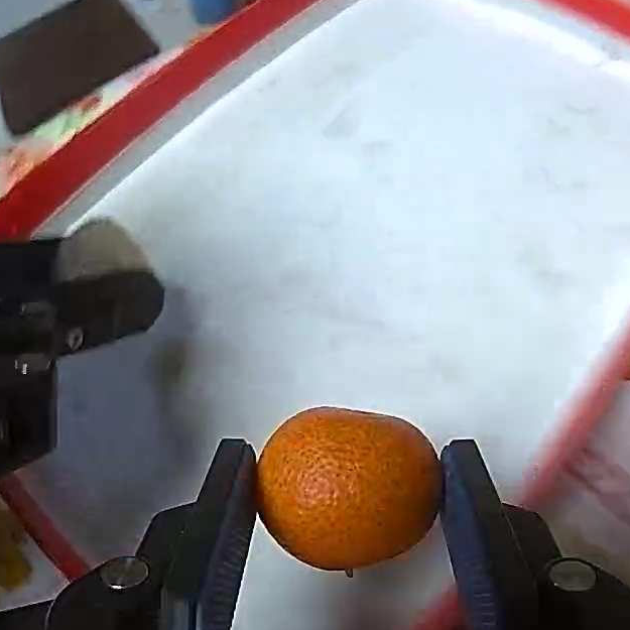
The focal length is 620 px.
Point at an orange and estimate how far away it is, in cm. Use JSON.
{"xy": [347, 487], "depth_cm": 10.3}
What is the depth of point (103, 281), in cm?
15.2
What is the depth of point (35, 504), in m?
0.154
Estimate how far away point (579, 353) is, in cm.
17.9
